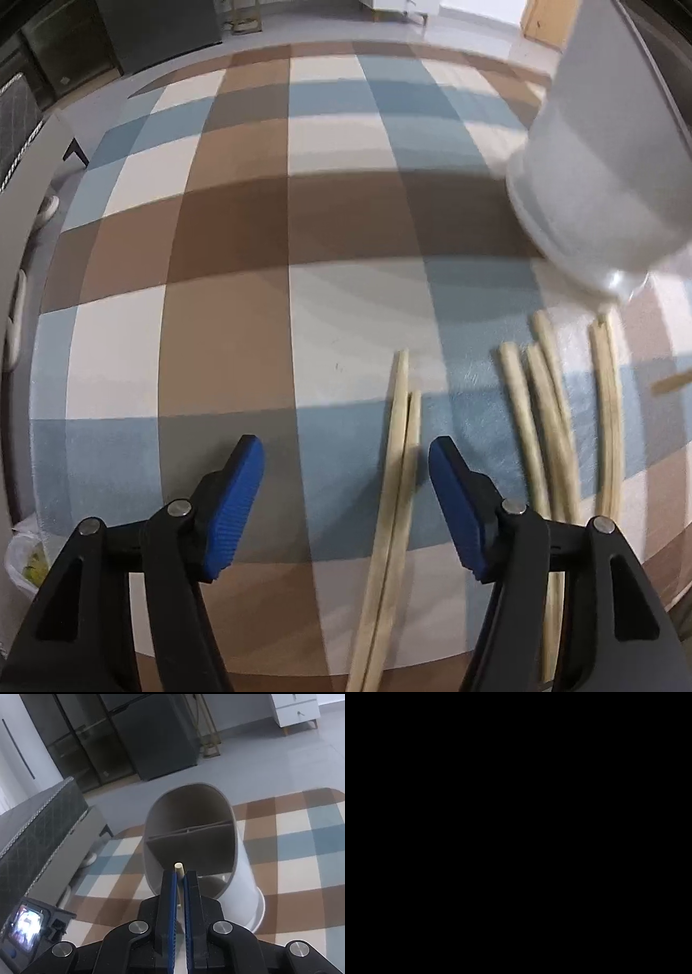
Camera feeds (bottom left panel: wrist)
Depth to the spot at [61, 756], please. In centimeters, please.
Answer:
The spot at [61, 756] sits about 210.1cm away.
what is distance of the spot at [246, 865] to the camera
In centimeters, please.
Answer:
About 24.5cm from the camera.
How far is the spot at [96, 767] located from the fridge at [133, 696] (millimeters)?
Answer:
About 796mm.
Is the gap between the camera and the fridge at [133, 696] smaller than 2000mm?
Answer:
Yes.
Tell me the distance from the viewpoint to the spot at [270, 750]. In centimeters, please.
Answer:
Looks like 153.6cm.
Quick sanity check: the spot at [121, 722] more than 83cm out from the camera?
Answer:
Yes.
